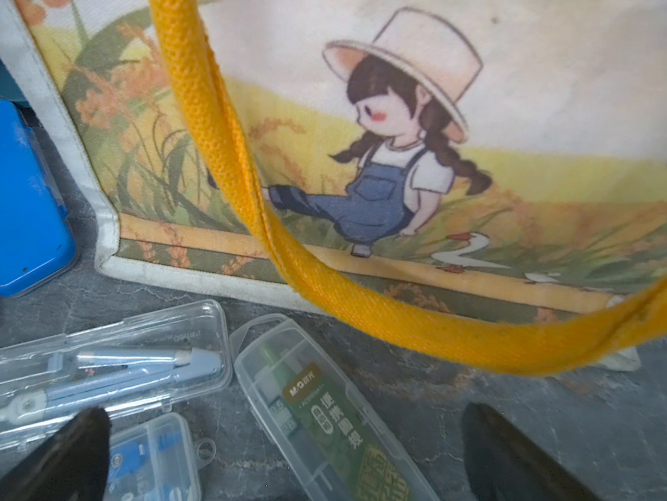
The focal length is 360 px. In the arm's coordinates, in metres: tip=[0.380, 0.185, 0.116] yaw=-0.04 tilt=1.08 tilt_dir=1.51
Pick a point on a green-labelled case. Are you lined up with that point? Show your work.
Green-labelled case: at (335, 433)
Spot straight below the gripper: (281, 454)
Error right in the picture ≈ 0.025 m
Error up in the picture ≈ 0.008 m
Picture right, in the arm's axes = (cos(yaw), sin(yaw)) = (cos(-0.04), sin(-0.04)) = (0.999, -0.040)
Picture up, in the arm's axes = (-sin(yaw), cos(yaw)) = (0.040, 0.999)
Move = error right × picture right + error up × picture up = 0.025 × (0.999, -0.040) + 0.008 × (0.040, 0.999) = (0.025, 0.007) m
Target = tip + move = (0.380, 0.185) + (0.025, 0.007) = (0.405, 0.192) m
Length of the move = √(0.025² + 0.007²) = 0.026 m
Lined up (within 0.02 m)? 0.026 ≥ 0.02, so no
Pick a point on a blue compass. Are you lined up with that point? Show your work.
Blue compass: at (125, 374)
Spot straight below the gripper: (281, 454)
Error right in the picture ≈ -0.083 m
Error up in the picture ≈ 0.033 m
Picture right, in the arm's axes = (cos(yaw), sin(yaw)) = (cos(-0.04), sin(-0.04)) = (0.999, -0.040)
Picture up, in the arm's axes = (-sin(yaw), cos(yaw)) = (0.040, 0.999)
Move = error right × picture right + error up × picture up = -0.083 × (0.999, -0.040) + 0.033 × (0.040, 0.999) = (-0.082, 0.036) m
Target = tip + move = (0.380, 0.185) + (-0.082, 0.036) = (0.298, 0.221) m
Length of the move = √((-0.082)² + 0.036²) = 0.090 m
Lined up (within 0.02 m)? 0.090 ≥ 0.02, so no
